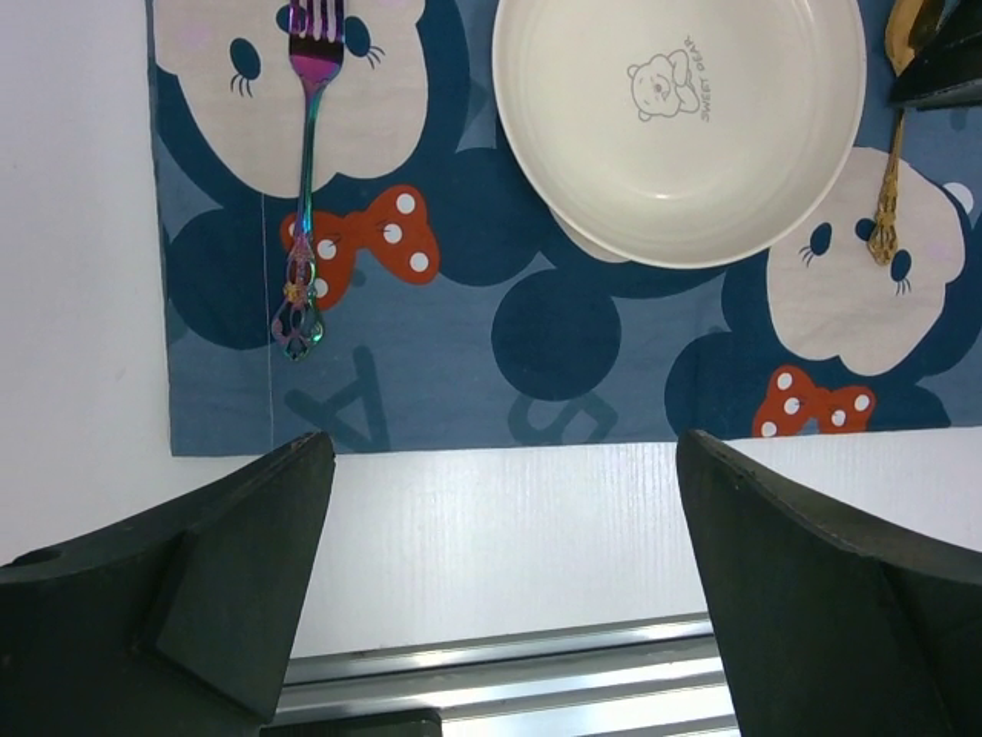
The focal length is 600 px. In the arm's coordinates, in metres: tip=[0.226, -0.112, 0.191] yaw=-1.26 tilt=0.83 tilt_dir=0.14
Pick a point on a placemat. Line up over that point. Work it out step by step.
Placemat: at (482, 333)
Spot straight below the gripper: (448, 388)
Offset right in the picture ≈ 0.018 m
Offset up in the picture ≈ 0.030 m
Picture right, in the arm's axes = (cos(yaw), sin(yaw)) = (cos(-1.26), sin(-1.26)) = (0.306, -0.952)
Picture up, in the arm's axes = (-sin(yaw), cos(yaw)) = (0.952, 0.306)
Move = offset right × picture right + offset up × picture up = 0.018 × (0.306, -0.952) + 0.030 × (0.952, 0.306) = (0.034, -0.008) m
Target = tip + move = (0.226, -0.112) + (0.034, -0.008) = (0.260, -0.120) m
Distance to move = √(0.034² + (-0.008)²) = 0.035 m
Already lined up (within 0.02 m)? 0.035 ≥ 0.02, so no
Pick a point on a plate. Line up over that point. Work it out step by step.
Plate: at (680, 131)
Spot straight below the gripper: (448, 388)
Offset right in the picture ≈ 0.128 m
Offset up in the picture ≈ 0.140 m
Picture right, in the arm's axes = (cos(yaw), sin(yaw)) = (cos(-1.26), sin(-1.26)) = (0.306, -0.952)
Picture up, in the arm's axes = (-sin(yaw), cos(yaw)) = (0.952, 0.306)
Move = offset right × picture right + offset up × picture up = 0.128 × (0.306, -0.952) + 0.140 × (0.952, 0.306) = (0.172, -0.079) m
Target = tip + move = (0.226, -0.112) + (0.172, -0.079) = (0.398, -0.191) m
Distance to move = √(0.172² + (-0.079)²) = 0.189 m
Already lined up (within 0.02 m)? 0.189 ≥ 0.02, so no
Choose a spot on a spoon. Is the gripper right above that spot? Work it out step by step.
Spoon: at (912, 26)
Spot straight below the gripper: (448, 388)
Offset right in the picture ≈ 0.258 m
Offset up in the picture ≈ 0.199 m
Picture right, in the arm's axes = (cos(yaw), sin(yaw)) = (cos(-1.26), sin(-1.26)) = (0.306, -0.952)
Picture up, in the arm's axes = (-sin(yaw), cos(yaw)) = (0.952, 0.306)
Move = offset right × picture right + offset up × picture up = 0.258 × (0.306, -0.952) + 0.199 × (0.952, 0.306) = (0.268, -0.185) m
Target = tip + move = (0.226, -0.112) + (0.268, -0.185) = (0.494, -0.297) m
Distance to move = √(0.268² + (-0.185)²) = 0.326 m
Lined up (within 0.02 m)? 0.326 ≥ 0.02, so no
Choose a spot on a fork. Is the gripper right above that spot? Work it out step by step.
Fork: at (315, 31)
Spot straight below the gripper: (448, 388)
Offset right in the picture ≈ -0.065 m
Offset up in the picture ≈ 0.180 m
Picture right, in the arm's axes = (cos(yaw), sin(yaw)) = (cos(-1.26), sin(-1.26)) = (0.306, -0.952)
Picture up, in the arm's axes = (-sin(yaw), cos(yaw)) = (0.952, 0.306)
Move = offset right × picture right + offset up × picture up = -0.065 × (0.306, -0.952) + 0.180 × (0.952, 0.306) = (0.151, 0.117) m
Target = tip + move = (0.226, -0.112) + (0.151, 0.117) = (0.377, 0.005) m
Distance to move = √(0.151² + 0.117²) = 0.191 m
Lined up (within 0.02 m)? 0.191 ≥ 0.02, so no
